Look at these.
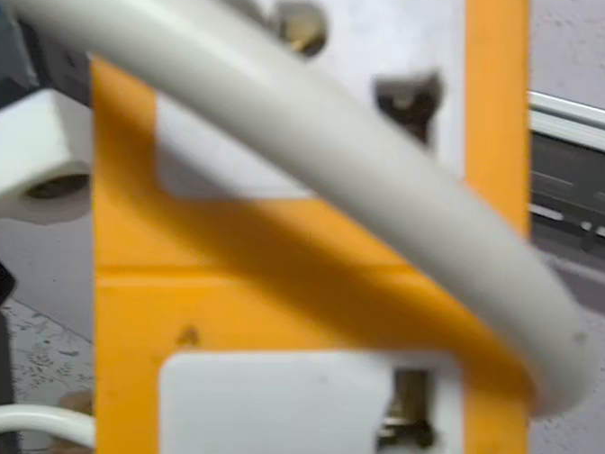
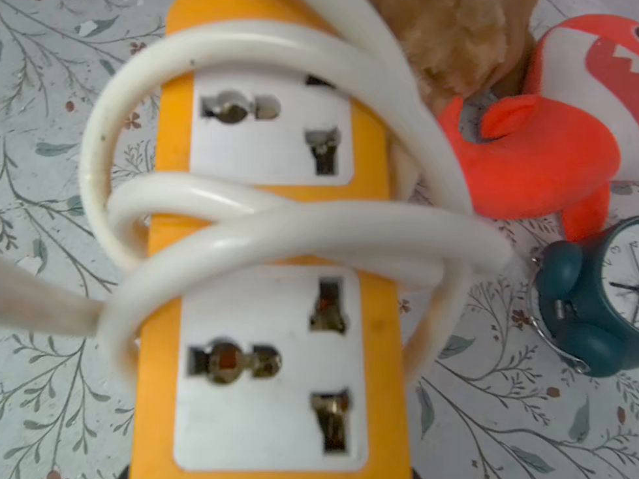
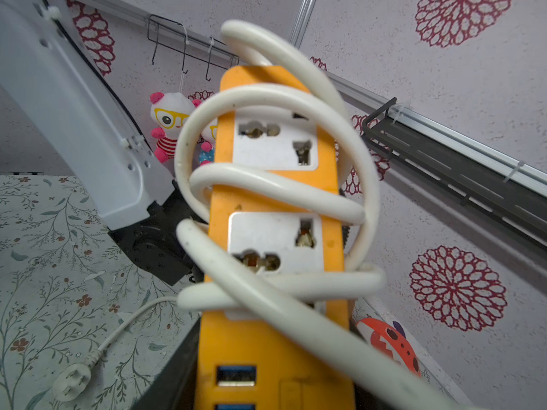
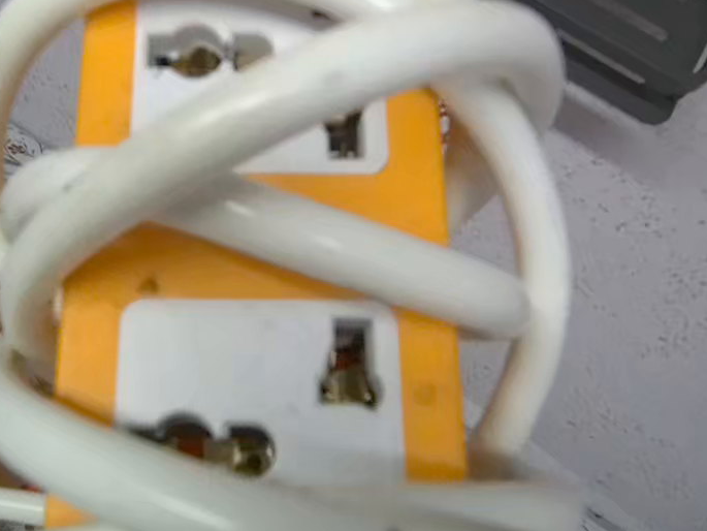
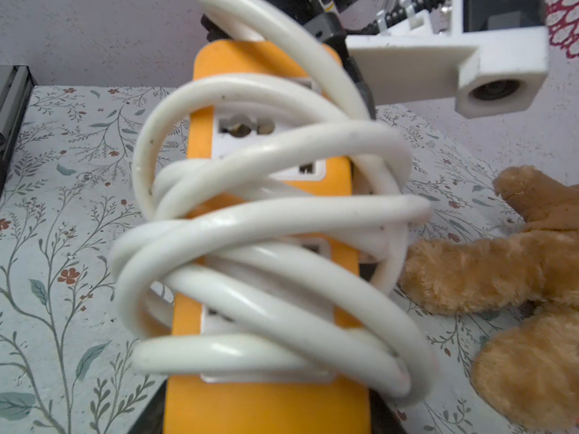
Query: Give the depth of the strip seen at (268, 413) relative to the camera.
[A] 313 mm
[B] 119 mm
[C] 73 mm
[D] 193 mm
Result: C
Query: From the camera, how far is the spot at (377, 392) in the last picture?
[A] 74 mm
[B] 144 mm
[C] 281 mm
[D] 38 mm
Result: A
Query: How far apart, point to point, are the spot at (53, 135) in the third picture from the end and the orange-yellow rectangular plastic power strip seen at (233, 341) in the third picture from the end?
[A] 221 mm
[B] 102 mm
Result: A
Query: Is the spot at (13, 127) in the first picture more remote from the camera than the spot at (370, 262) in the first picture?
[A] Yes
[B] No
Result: A
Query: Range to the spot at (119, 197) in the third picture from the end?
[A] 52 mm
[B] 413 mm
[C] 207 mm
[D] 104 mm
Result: C
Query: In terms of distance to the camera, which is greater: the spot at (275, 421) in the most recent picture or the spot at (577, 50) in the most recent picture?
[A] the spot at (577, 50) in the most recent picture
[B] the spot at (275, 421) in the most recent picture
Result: A
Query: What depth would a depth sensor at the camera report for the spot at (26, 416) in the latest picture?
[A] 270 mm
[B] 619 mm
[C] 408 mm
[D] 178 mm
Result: D
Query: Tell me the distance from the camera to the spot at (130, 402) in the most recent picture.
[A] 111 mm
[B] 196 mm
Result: B
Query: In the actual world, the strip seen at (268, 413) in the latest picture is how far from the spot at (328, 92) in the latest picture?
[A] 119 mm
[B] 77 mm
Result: B
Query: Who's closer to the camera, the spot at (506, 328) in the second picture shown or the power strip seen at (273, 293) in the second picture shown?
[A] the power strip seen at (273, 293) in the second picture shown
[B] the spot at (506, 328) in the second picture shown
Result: A
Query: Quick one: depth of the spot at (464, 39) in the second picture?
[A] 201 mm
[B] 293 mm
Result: B
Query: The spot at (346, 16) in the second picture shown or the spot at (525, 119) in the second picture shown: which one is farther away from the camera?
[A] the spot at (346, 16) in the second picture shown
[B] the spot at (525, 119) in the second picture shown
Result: B
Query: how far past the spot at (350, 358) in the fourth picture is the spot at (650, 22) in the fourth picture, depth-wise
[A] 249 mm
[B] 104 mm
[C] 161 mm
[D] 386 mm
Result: D
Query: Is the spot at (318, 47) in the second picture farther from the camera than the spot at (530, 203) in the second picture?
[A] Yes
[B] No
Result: B
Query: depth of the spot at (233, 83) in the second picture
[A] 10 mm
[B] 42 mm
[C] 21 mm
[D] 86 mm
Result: D
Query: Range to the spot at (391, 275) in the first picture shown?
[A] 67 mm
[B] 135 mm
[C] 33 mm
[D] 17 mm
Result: A
